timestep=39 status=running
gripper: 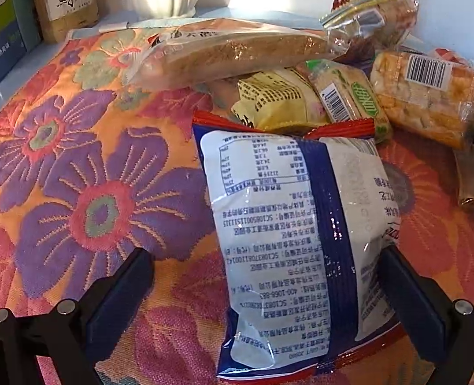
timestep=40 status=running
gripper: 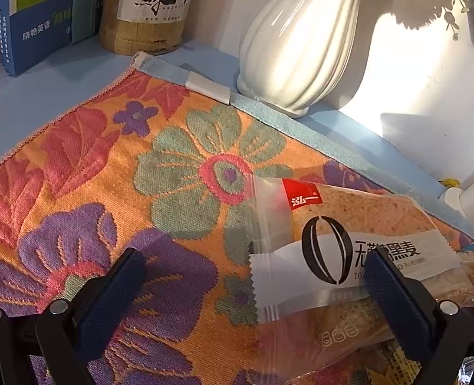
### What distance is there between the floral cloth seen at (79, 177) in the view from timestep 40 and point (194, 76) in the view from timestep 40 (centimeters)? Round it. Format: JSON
{"result_cm": 12}

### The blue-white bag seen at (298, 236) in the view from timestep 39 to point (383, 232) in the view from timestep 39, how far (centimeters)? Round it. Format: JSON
{"result_cm": 3}

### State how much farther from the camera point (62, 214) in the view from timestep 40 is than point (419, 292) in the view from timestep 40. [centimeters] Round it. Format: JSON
{"result_cm": 3}

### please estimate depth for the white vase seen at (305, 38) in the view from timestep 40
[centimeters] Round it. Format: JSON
{"result_cm": 16}

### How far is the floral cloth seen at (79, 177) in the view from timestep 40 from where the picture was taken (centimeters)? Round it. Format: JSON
{"result_cm": 12}

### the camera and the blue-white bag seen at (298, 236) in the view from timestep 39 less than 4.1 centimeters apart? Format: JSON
{"result": false}

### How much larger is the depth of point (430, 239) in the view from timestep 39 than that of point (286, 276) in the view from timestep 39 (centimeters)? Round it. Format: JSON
{"result_cm": 4}

